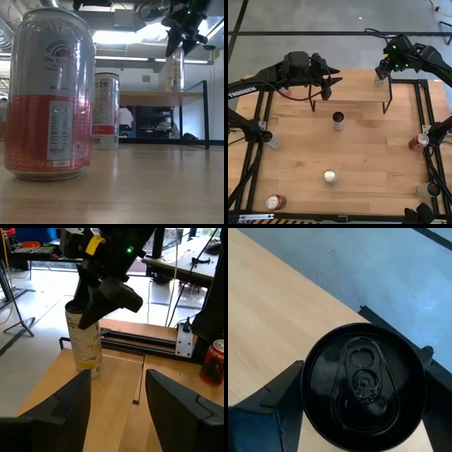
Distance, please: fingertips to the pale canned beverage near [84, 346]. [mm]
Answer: about 260 mm
